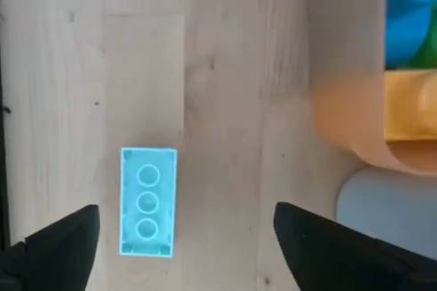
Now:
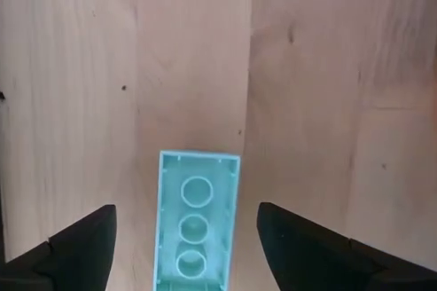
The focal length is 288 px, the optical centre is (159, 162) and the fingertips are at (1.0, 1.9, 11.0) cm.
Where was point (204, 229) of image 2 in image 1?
[155, 202]
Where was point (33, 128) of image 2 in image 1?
[31, 133]
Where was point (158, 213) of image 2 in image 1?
[121, 190]
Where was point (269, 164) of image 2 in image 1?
[202, 155]
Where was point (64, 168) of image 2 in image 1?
[54, 161]
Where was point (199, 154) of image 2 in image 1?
[149, 149]
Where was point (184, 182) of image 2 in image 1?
[139, 169]
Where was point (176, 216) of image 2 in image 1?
[135, 193]
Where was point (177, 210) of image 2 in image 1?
[135, 189]
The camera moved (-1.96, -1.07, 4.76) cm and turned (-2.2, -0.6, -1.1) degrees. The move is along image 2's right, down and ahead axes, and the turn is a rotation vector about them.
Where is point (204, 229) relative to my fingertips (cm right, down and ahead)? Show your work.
In image 1: (155, 202)
Lens distortion: small
Without the rotation = (155, 202) rotated by (2.2, 0.6, 1.1) degrees = (157, 191)
Parallax in x = 157 − 204 = -47 px
Pixels from centre = 157 − 159 = -2 px
Depth = (focal length × move right − pixels from centre × move ahead) / parallax = (288 × (-1.96) − (-2) × 4.76) / (-47) = (-564.48 − (-9.52)) / (-47) = -554.96 / (-47) = 11.8 cm
Right of the camera = (x − centre x) × depth / focal length = (204 − 159) × 11.8 / 288 = 1.8 cm
Down from the camera = (y − centre y) × depth / focal length = (229 − 162) × 11.8 / 288 = 2.7 cm
Offset = (right, down, depth) − fingertips = (1.8, 2.7, 11.8) − (1.0, 1.9, 11.0) = (0.8, 0.8, 0.8) cm
Between the fingers? maybe
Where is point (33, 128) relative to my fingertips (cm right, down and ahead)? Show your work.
In image 1: (31, 133)
Lens distortion: small
Without the rotation = (31, 133) rotated by (2.2, 0.6, 1.1) degrees = (35, 120)
Parallax in y = 120 − 128 = -8 px, too small to triangulate
Depth by eye ≈ 12.6 cm
Right of the camera = (x − centre x) × depth / focal length = (33 − 159) × 12.6 / 288 = -5.5 cm
Down from the camera = (y − centre y) × depth / focal length = (128 − 162) × 12.6 / 288 = -1.5 cm
Offset = (right, down, depth) − fingertips = (-5.5, -1.5, 12.6) − (1.0, 1.9, 11.0) = (-6.5, -3.4, 1.6) cm
Between the fingers? no
